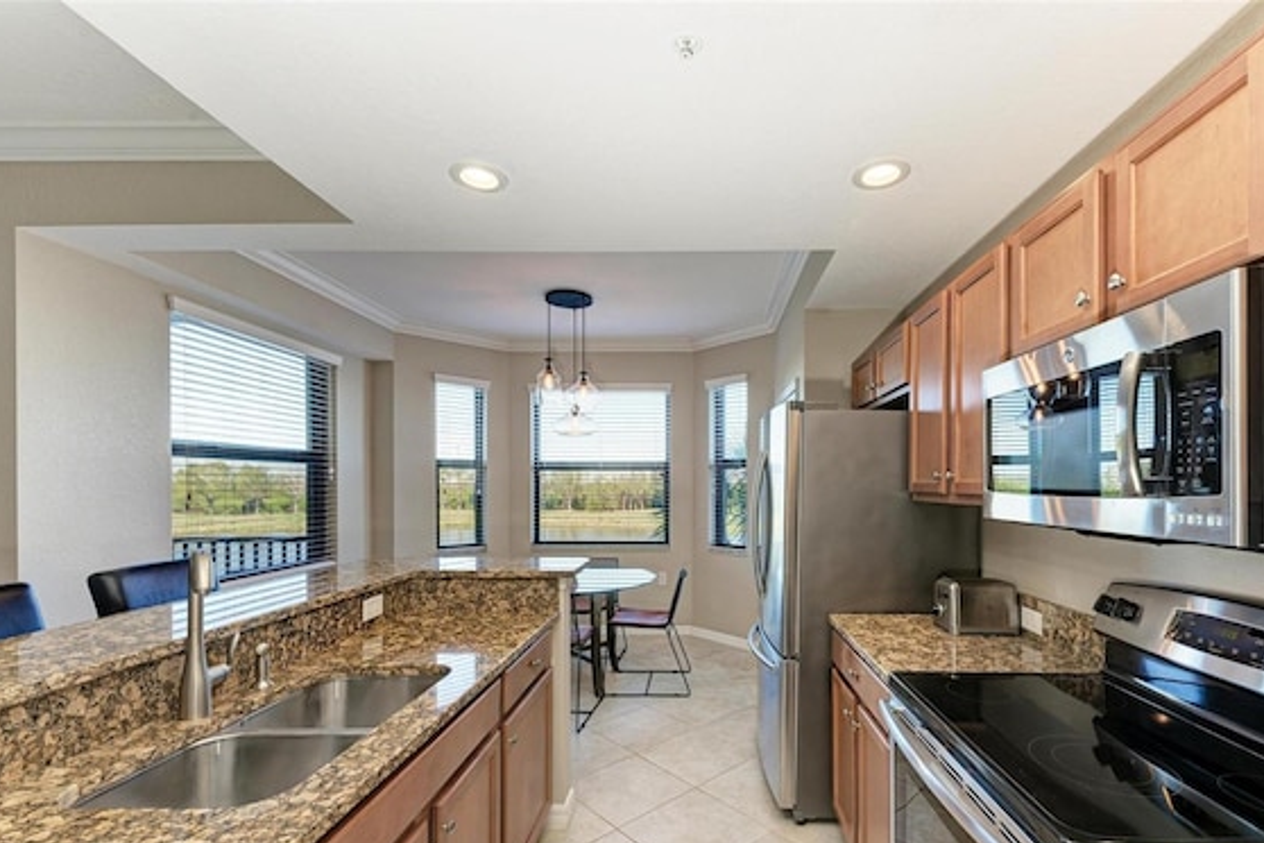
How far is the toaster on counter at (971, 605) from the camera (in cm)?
211.5
